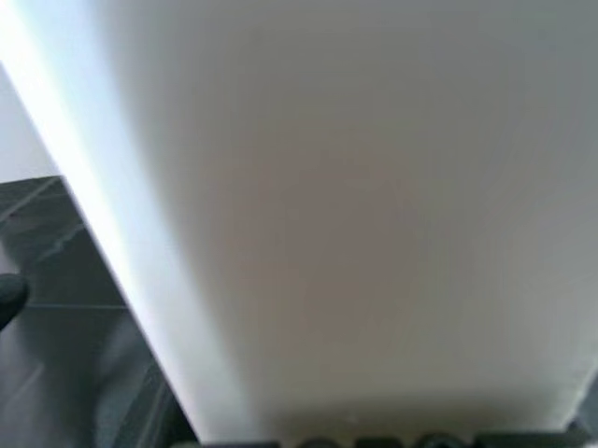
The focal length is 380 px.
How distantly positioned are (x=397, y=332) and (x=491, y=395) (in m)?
0.025

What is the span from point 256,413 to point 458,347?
39 mm

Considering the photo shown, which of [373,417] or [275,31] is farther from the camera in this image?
[373,417]

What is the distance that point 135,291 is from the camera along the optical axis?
0.204 feet

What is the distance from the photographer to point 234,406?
2.77 inches

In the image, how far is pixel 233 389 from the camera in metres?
0.068

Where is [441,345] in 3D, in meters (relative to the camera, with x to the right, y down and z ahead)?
(0.024, 0.021, 0.062)

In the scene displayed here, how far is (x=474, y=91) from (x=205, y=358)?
0.187 feet

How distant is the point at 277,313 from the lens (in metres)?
0.059

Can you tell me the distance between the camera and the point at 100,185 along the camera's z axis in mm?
53

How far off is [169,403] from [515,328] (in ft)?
0.206

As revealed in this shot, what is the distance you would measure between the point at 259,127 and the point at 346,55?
0.043 feet

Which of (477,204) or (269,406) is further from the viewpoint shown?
(269,406)

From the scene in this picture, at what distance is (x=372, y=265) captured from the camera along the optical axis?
0.054m

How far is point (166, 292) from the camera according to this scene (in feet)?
0.193

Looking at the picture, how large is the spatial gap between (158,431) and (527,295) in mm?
68

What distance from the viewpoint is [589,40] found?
40mm

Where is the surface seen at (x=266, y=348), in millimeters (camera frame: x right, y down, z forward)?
(-5, 22, 63)

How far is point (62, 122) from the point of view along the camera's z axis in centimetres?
4.9

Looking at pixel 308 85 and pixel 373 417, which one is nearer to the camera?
pixel 308 85

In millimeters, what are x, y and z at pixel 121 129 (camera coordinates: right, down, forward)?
(-22, -11, 47)
